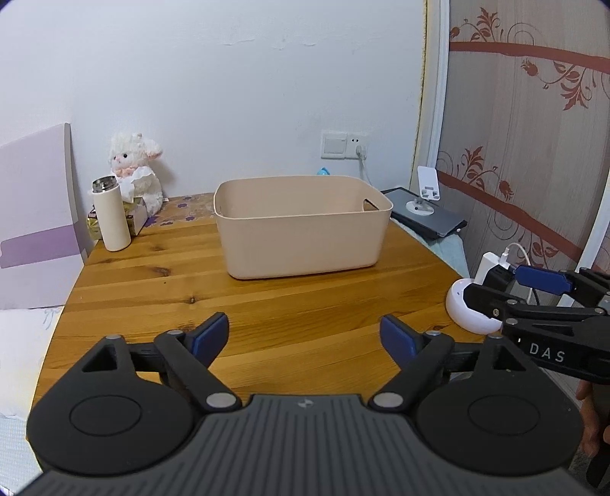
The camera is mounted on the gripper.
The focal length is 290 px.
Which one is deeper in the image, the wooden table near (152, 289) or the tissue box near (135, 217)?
tissue box

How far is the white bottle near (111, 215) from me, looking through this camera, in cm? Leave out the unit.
48.3

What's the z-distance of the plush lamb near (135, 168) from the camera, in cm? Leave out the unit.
61.8

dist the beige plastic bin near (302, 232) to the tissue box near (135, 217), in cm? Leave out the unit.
42.1

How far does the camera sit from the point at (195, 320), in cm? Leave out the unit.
37.7

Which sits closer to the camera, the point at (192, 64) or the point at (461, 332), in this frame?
point at (461, 332)

